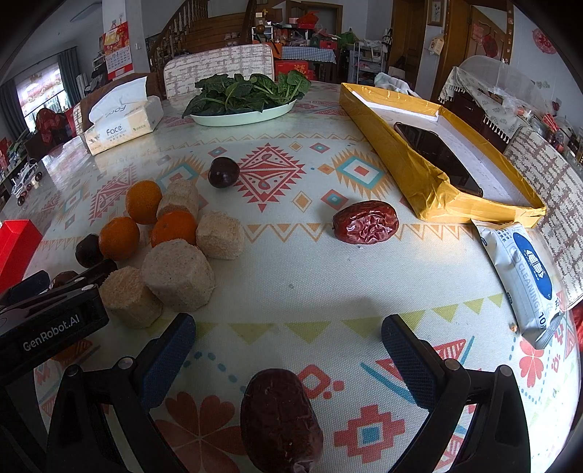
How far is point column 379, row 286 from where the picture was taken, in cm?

Point column 379, row 286 sits about 12.8 cm away.

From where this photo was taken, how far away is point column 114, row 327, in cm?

I'd say 10.8 cm.

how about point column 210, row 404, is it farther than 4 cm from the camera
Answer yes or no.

yes

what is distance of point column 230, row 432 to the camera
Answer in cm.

Around 8.0 cm.

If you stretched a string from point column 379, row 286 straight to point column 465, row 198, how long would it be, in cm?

It's about 9.6 cm.

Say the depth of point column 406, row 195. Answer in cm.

17.2 cm from the camera.

